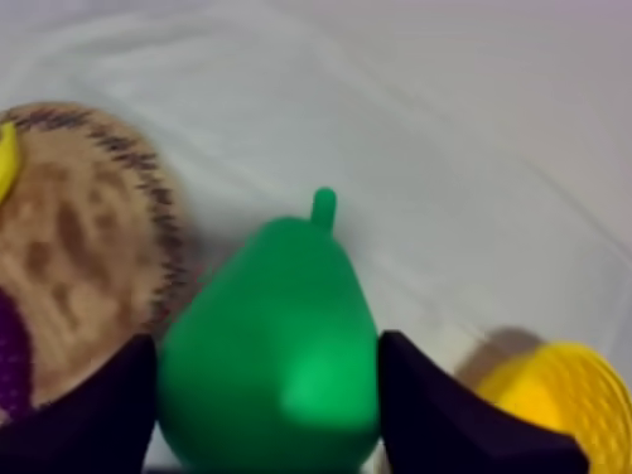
At what distance from the camera does point (x=438, y=135) appear?
Answer:
Depth: 47.0 centimetres.
In three-dimensional space, how far apart are point (x=245, y=208) and point (x=42, y=72)?
Answer:
My estimate is 25.3 centimetres.
In this picture, how far from the camera is point (x=531, y=314)?
Answer:
The depth is 44.6 centimetres.
Give me the depth of point (x=347, y=238).
Answer:
Somewhere near 42.9 centimetres.
does the camera sit more than 100 centimetres from point (x=478, y=82)
Write 1 for yes and 0 for no.
Answer:
0
